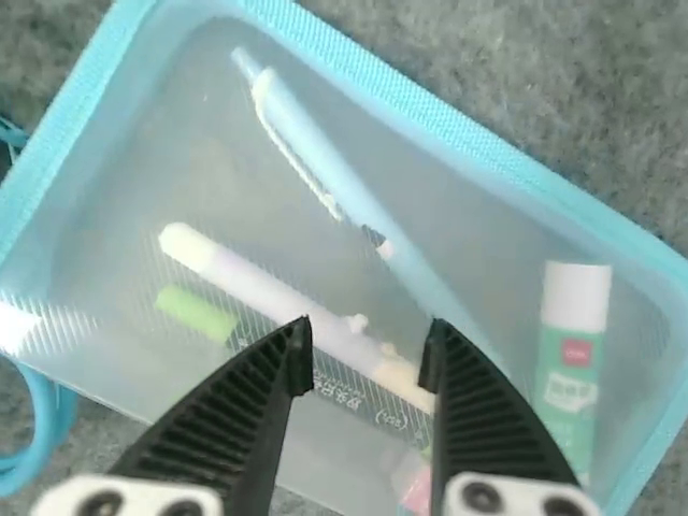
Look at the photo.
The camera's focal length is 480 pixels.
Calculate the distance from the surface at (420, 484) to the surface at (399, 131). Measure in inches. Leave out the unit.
5.1
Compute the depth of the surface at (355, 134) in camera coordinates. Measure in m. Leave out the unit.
0.166
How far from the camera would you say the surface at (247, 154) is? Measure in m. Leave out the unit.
0.162
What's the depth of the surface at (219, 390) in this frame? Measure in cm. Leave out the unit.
10.0
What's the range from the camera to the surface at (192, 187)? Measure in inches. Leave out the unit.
6.3
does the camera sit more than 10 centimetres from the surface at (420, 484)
yep
